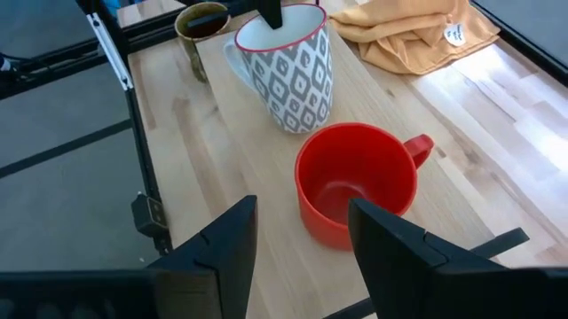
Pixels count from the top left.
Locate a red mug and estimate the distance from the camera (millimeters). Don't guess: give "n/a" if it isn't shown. (356, 181), 279 millimeters
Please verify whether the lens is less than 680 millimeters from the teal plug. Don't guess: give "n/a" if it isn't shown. n/a
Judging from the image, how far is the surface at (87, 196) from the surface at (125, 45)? 1097 millimeters
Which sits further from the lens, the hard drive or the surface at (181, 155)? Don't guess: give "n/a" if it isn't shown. n/a
